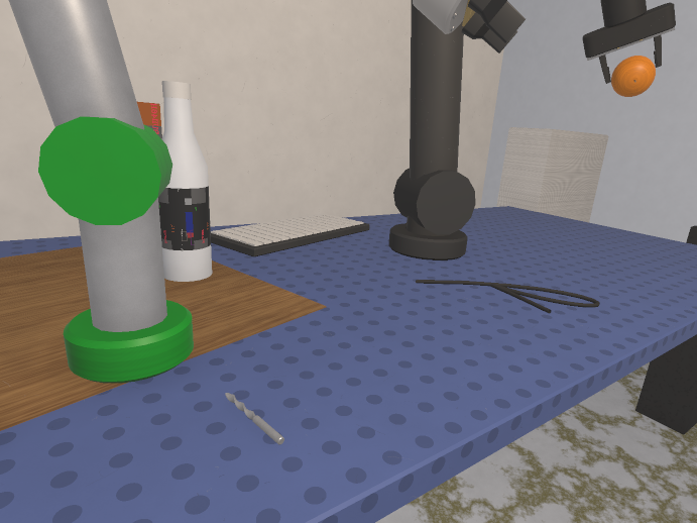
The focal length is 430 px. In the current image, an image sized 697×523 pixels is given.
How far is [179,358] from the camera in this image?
1.170ft

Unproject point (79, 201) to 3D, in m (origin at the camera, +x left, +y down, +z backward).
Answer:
(0.177, -0.039, -0.296)

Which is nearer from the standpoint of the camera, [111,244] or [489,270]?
[111,244]

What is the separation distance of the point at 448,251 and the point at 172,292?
0.419 metres

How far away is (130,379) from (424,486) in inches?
8.93

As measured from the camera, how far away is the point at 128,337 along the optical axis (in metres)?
0.331

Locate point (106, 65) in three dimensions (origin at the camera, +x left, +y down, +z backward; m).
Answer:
(0.158, -0.128, -0.294)

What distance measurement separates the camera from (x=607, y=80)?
30.75 inches

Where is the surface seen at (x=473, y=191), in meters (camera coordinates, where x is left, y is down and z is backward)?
(-0.203, -0.113, -0.699)

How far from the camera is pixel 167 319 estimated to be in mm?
364

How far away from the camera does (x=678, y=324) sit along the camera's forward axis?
505 millimetres

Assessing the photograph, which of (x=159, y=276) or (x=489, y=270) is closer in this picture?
(x=159, y=276)

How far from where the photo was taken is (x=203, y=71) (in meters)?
0.880

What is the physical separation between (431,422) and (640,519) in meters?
1.375

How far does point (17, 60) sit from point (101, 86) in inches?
23.86

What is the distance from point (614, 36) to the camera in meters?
0.729

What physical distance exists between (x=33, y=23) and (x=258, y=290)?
32.6cm

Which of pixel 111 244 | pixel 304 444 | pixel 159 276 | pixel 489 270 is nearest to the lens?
pixel 304 444

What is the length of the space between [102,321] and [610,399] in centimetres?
205.8

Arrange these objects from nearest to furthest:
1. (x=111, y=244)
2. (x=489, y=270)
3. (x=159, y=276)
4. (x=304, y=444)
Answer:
(x=304, y=444), (x=111, y=244), (x=159, y=276), (x=489, y=270)

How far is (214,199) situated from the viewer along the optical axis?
960 mm

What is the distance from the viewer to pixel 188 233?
53.5 cm
